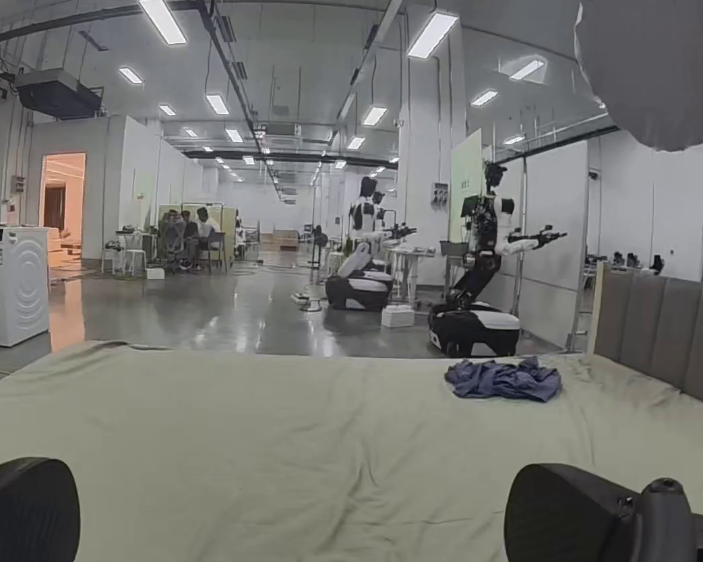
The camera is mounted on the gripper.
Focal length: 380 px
foreground pick, the spot at pixel (387, 92) vs the spot at pixel (40, 311): The spot at pixel (40, 311)
depth of the spot at pixel (32, 259): 2.09 m
depth to the spot at pixel (301, 253): 7.51 m
